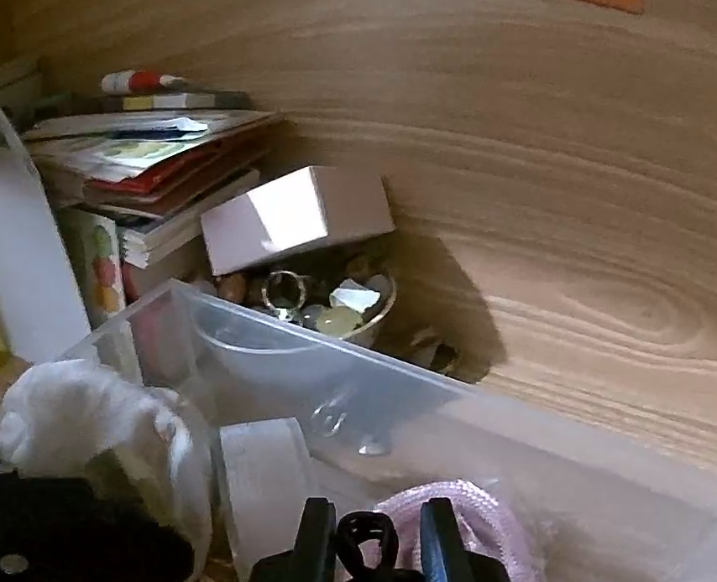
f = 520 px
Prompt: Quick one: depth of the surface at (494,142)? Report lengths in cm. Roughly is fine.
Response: 24 cm

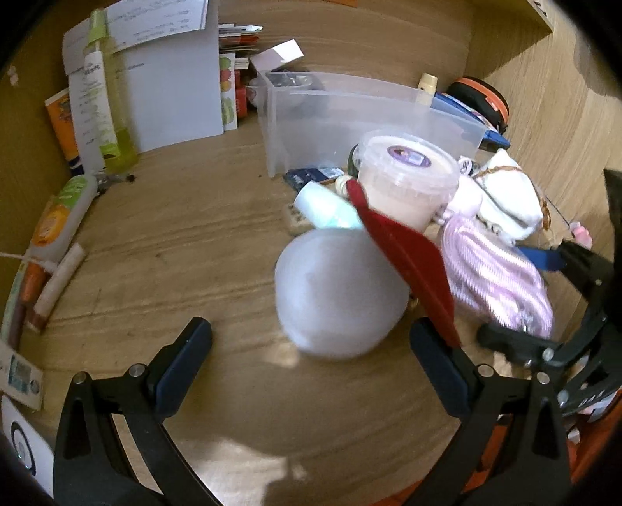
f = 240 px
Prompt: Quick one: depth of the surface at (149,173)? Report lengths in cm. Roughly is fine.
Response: 20 cm

